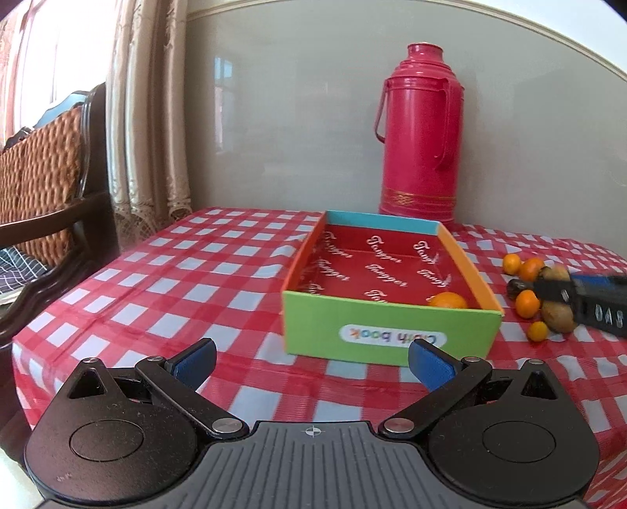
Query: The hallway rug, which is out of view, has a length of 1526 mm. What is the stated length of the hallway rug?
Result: 1526 mm
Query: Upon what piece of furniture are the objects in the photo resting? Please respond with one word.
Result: Table
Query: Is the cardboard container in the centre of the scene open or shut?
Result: It is open.
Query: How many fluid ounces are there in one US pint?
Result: One US pint contains 16 US fluid ounces.
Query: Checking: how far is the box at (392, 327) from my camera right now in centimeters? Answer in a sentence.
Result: The estimated depth of the box at (392, 327) from the camera is 19.5 cm.
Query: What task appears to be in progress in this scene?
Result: Small round items, such as orange fruits, appear to be being placed into a box.
